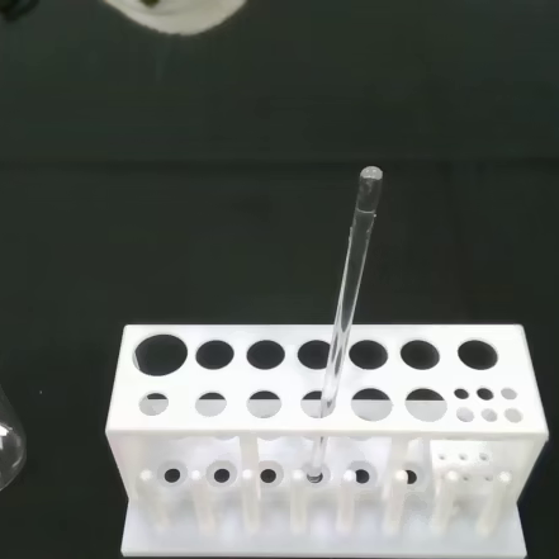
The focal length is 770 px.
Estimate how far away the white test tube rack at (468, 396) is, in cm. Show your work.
True size ≈ 22.5 cm
Edge pixels: (108, 439), (544, 442)
Size in the image = √((544 − 108)² + (442 − 439)²) = 436 px
Distance = focal length × true size ÷ size in the image = 770 × 22.5 ÷ 436 = 39.7 cm
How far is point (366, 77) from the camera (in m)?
0.75
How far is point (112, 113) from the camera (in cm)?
72.3
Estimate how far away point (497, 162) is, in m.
0.67
